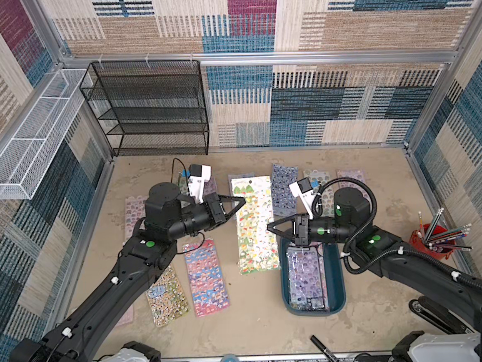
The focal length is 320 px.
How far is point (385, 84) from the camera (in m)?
1.063
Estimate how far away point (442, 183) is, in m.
1.090
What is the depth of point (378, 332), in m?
0.814
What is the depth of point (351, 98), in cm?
111.5
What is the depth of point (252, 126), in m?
1.195
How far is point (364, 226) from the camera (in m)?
0.616
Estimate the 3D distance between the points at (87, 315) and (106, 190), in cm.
74.3
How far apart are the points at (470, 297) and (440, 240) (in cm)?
46.4
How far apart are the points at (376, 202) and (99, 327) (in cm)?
53.3
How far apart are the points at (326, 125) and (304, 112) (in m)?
0.112
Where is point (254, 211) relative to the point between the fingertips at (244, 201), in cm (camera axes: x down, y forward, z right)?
2.5, 1.4, 2.2
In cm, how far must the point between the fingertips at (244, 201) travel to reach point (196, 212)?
12.6
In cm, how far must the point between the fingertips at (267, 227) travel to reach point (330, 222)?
14.7
